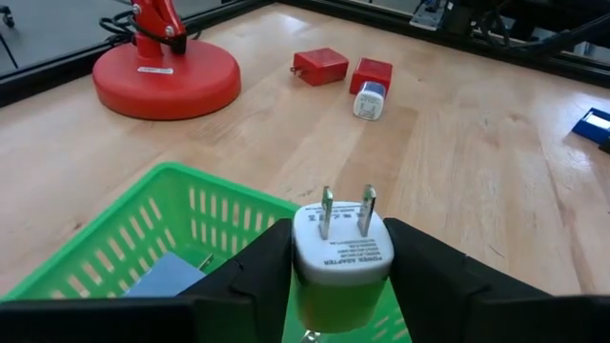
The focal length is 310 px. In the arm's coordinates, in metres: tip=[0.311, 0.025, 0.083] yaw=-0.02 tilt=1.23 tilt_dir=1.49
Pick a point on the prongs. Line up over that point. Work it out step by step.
Prongs: at (326, 213)
Where the gripper would land: (336, 228)
Gap right in the image ≈ -0.008 m
Gap up in the image ≈ -0.010 m (measured in the arm's xy plane; from this camera angle, the point appears above the landing spot)
Image right, in the arm's axes = (cos(yaw), sin(yaw)) = (cos(-0.02), sin(-0.02)) = (1.000, -0.020)
Image up, in the arm's axes = (-sin(yaw), cos(yaw)) = (0.020, 1.000)
Move = gap right × image right + gap up × image up = -0.008 × (1.000, -0.020) + (-0.010) × (0.020, 1.000) = (-0.008, -0.010) m
New position = tip + move = (0.311, 0.025) + (-0.008, -0.010) = (0.303, 0.015) m
Distance to move = √((-0.008)² + (-0.010)²) = 0.013 m
Lined up before moving (within 0.02 m)? 0.013 < 0.02, so yes
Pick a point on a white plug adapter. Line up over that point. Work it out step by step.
White plug adapter: at (340, 257)
Where the gripper would land: (336, 228)
Gap right in the image ≈ -0.004 m
Gap up in the image ≈ -0.022 m
Image right, in the arm's axes = (cos(yaw), sin(yaw)) = (cos(-0.02), sin(-0.02)) = (1.000, -0.020)
Image up, in the arm's axes = (-sin(yaw), cos(yaw)) = (0.020, 1.000)
Move = gap right × image right + gap up × image up = -0.004 × (1.000, -0.020) + (-0.022) × (0.020, 1.000) = (-0.004, -0.022) m
New position = tip + move = (0.311, 0.025) + (-0.004, -0.022) = (0.307, 0.003) m
Distance to move = √((-0.004)² + (-0.022)²) = 0.022 m
Lined up before moving (within 0.02 m)? 0.022 ≥ 0.02, so no
